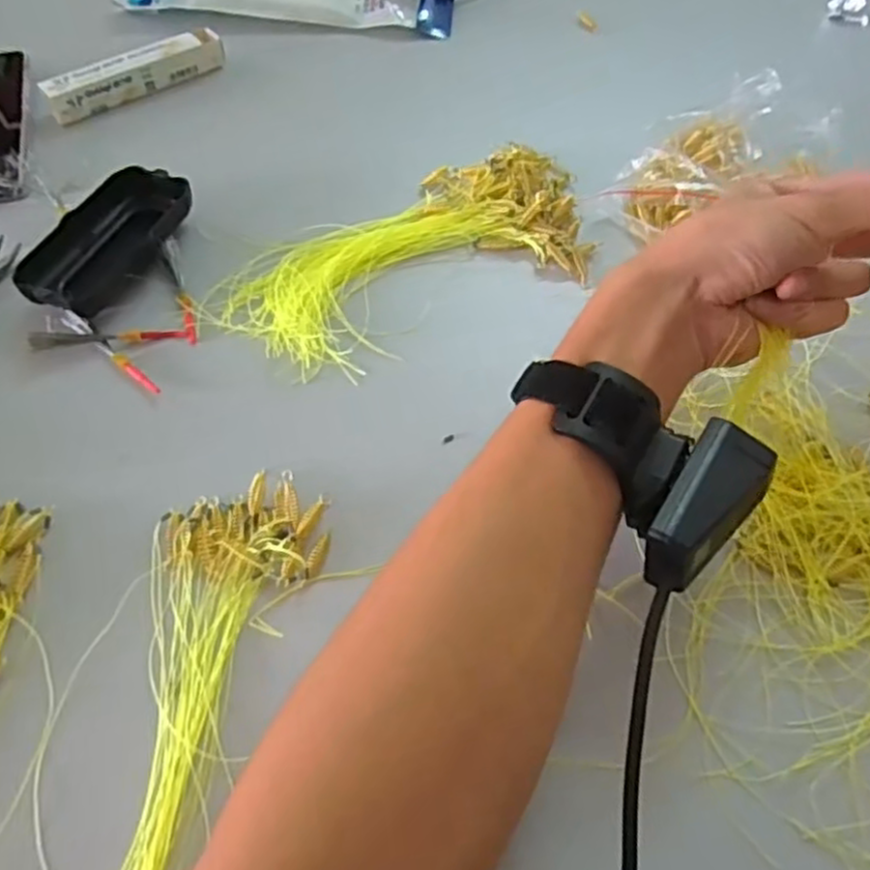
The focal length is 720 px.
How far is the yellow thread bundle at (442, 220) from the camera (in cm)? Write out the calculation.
Endpoints: (205, 321), (562, 168)
Actual size: about 23.7 cm
Size in pixels = sqrt((562 - 205)^2 + (321 - 168)^2) = 388 px
Depth = focal length * actual size / size in pixels = 720 * 23.7 / 388 = 44.0 cm
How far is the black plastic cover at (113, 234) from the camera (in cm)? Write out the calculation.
Endpoints: (166, 172), (39, 305)
Actual size: about 11.0 cm
Size in pixels = sqrt((166 - 39)^2 + (305 - 172)^2) = 184 px
Depth = focal length * actual size / size in pixels = 720 * 11.0 / 184 = 43.0 cm
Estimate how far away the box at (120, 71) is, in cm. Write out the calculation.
Endpoints: (47, 106), (222, 41)
Actual size: about 13.8 cm
Size in pixels = sqrt((222 - 47)^2 + (106 - 41)^2) = 187 px
Depth = focal length * actual size / size in pixels = 720 * 13.8 / 187 = 53.1 cm
